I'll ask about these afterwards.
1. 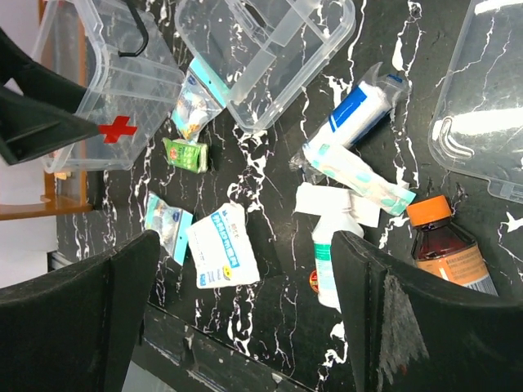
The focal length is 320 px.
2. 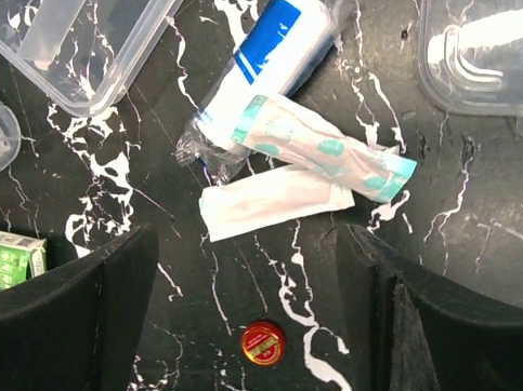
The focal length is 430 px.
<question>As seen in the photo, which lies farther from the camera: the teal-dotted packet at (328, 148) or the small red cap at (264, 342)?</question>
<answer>the small red cap</answer>
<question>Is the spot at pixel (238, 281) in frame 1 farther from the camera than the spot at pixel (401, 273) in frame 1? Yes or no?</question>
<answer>yes</answer>
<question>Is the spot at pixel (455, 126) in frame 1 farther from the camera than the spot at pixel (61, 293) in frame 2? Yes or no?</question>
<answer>yes</answer>
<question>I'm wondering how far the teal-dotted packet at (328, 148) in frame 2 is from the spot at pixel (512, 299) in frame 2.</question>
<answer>124 mm</answer>
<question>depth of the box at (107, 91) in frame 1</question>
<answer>363 mm</answer>
